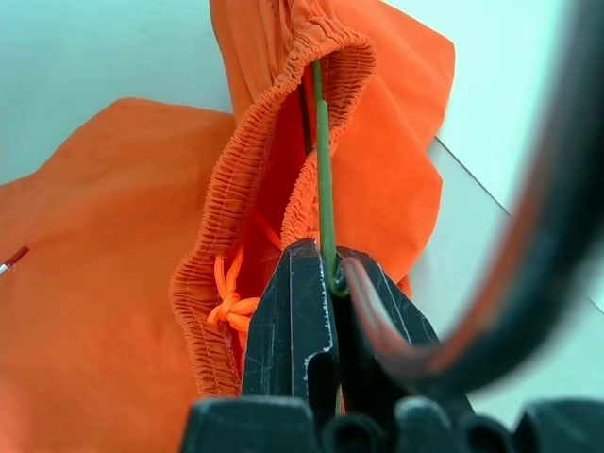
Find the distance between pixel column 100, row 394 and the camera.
Estimated at 0.160 meters.
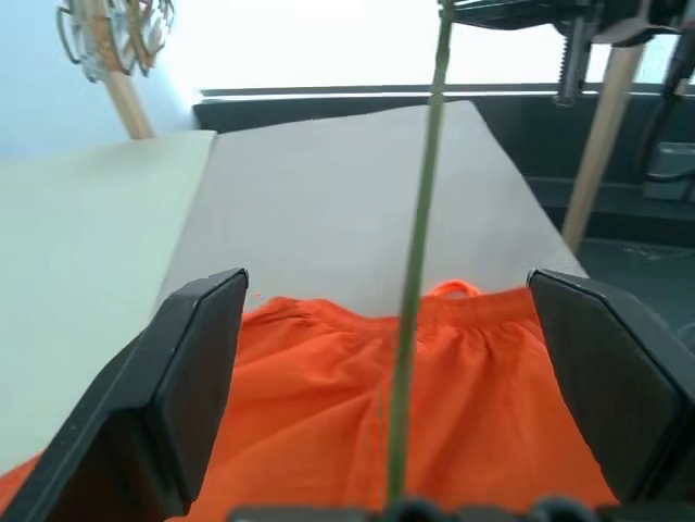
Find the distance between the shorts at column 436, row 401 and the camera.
Estimated at 0.246 meters.
